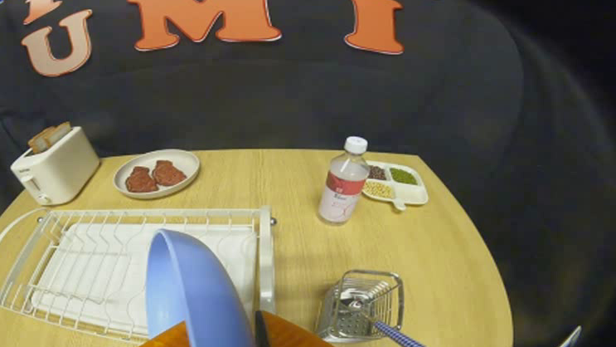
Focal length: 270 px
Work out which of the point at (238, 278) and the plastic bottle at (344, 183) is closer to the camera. The point at (238, 278) is the nearer one.
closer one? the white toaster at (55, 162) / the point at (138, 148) Going with the white toaster at (55, 162).
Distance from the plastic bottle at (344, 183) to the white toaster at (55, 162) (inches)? Approximately 22 inches.
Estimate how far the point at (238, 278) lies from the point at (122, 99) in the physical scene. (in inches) The distance is about 23 inches.
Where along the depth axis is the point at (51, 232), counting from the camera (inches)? It's 13 inches away.
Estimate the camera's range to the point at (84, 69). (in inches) About 18 inches.
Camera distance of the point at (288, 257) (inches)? It's 16 inches away.
